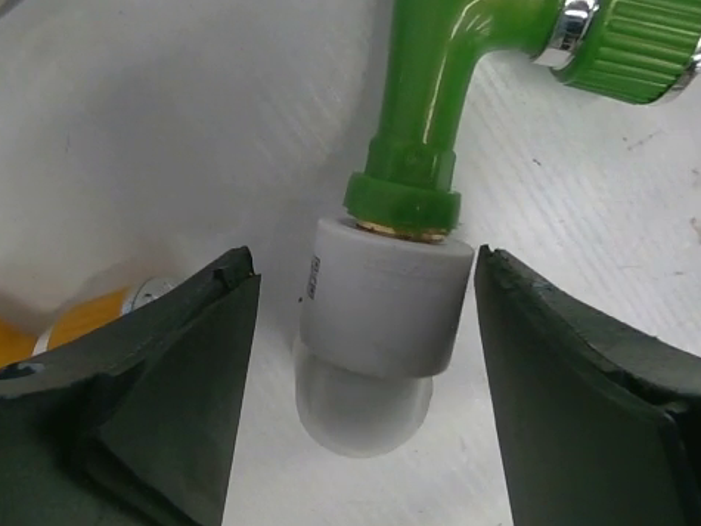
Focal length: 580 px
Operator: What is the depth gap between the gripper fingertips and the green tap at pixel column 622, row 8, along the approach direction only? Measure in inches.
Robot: 0.9 inches.
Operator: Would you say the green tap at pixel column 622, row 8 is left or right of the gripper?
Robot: Right.
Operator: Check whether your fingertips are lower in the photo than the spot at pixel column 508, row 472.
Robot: No.
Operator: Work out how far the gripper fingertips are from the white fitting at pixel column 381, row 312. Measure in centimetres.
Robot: 2.8 centimetres.
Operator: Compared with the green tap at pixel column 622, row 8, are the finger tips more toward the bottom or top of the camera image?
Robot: Bottom.
